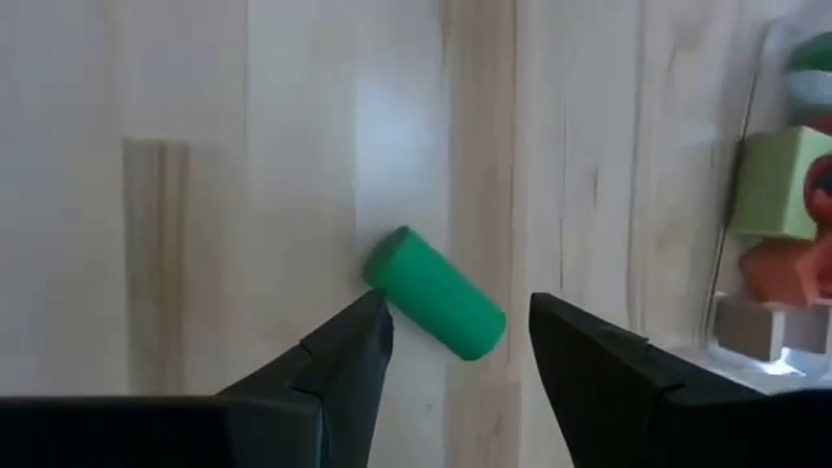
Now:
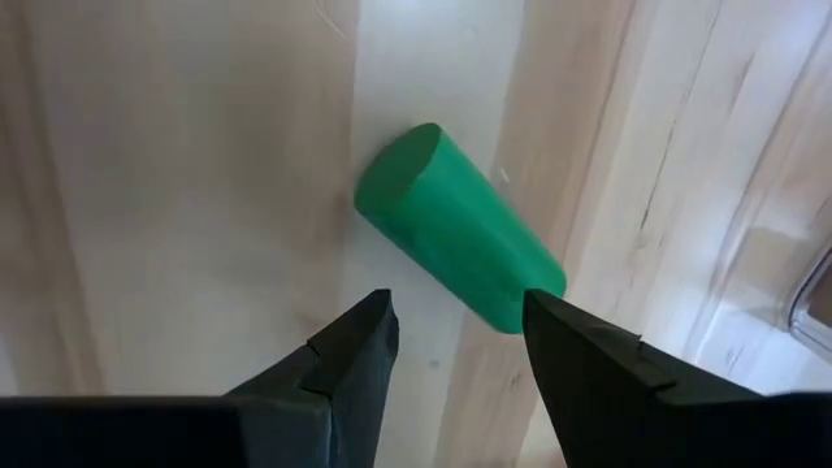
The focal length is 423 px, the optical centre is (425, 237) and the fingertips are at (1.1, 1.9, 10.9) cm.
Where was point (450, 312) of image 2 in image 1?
[437, 359]
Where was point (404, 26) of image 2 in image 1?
[381, 177]
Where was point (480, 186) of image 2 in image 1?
[438, 258]
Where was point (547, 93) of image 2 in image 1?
[472, 206]
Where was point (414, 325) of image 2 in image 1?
[410, 372]
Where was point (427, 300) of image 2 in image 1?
[418, 350]
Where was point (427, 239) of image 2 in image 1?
[414, 300]
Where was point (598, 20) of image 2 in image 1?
[494, 164]
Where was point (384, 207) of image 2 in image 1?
[382, 276]
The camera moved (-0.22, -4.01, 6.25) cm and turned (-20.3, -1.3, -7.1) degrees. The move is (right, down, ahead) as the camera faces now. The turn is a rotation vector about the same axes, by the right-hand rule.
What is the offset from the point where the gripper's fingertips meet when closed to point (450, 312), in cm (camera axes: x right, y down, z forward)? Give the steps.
In image 1: (437, 359)
Lens distortion: small
With the camera's turn undone = (437, 359) rotated by (20.3, 1.3, 7.1) degrees = (441, 207)
Parallax in y = 207 − 312 = -105 px
Pixels from centre = 207 − 237 = -30 px
Depth = (focal length × move down − pixels from centre × move ahead) / parallax = (423 × (-4.01) − (-30) × 6.25) / (-105) = (-1696.23 − (-187.5)) / (-105) = -1508.73 / (-105) = 14.4 cm
Right of the camera = (x − centre x) × depth / focal length = (450 − 425) × 14.4 / 423 = 0.9 cm
Down from the camera = (y − centre y) × depth / focal length = (312 − 237) × 14.4 / 423 = 2.6 cm
From the fingertips = (right, down, depth) − fingertips = (0.9, 2.6, 14.4) − (1.1, 1.9, 10.9) = (-0.2, 0.7, 3.5) cm
Is that point where the fingertips would close? no
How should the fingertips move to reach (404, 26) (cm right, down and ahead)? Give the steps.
In image 1: (381, 177)
Lens distortion: small
With the camera's turn undone = (381, 177) rotated by (20.3, 1.3, 7.1) degrees = (405, 4)
Parallax in y = 4 − 26 = -22 px
Pixels from centre = 4 − 237 = -233 px
Depth = (focal length × move down − pixels from centre × move ahead) / parallax = (423 × (-4.01) − (-233) × 6.25) / (-22) = (-1696.23 − (-1456.25)) / (-22) = -239.98 / (-22) = 10.9 cm
Right of the camera = (x − centre x) × depth / focal length = (404 − 425) × 10.9 / 423 = -0.5 cm
Down from the camera = (y − centre y) × depth / focal length = (26 − 237) × 10.9 / 423 = -5.4 cm
From the fingertips = (right, down, depth) − fingertips = (-0.5, -5.4, 10.9) − (1.1, 1.9, 10.9) = (-1.6, -7.3, 0.0) cm
Is that point where the fingertips would close? no
